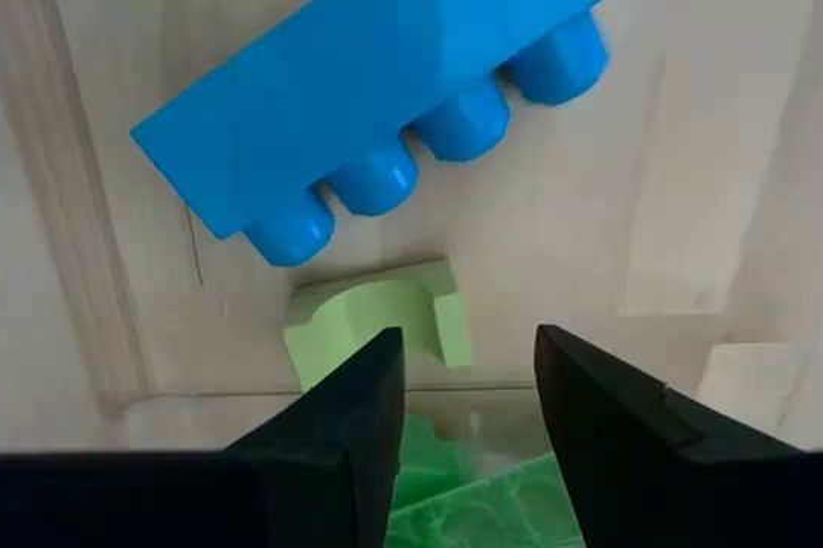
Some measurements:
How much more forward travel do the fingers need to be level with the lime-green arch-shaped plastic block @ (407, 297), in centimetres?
7.5
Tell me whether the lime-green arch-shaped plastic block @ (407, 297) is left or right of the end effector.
left
